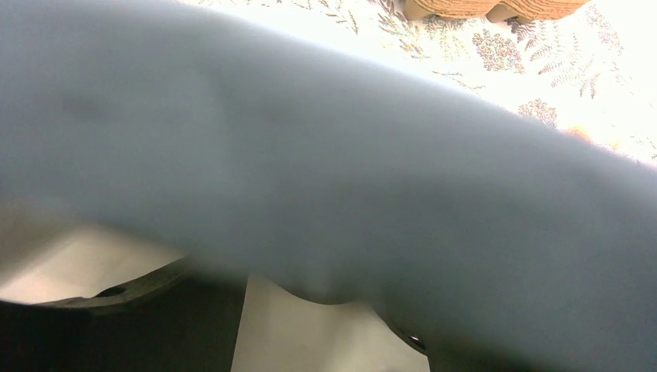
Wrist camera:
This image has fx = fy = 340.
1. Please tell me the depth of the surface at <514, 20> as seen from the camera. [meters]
0.39 meters
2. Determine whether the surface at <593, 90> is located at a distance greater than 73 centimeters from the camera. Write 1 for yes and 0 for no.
0
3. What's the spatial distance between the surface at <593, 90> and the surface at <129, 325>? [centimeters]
53 centimeters
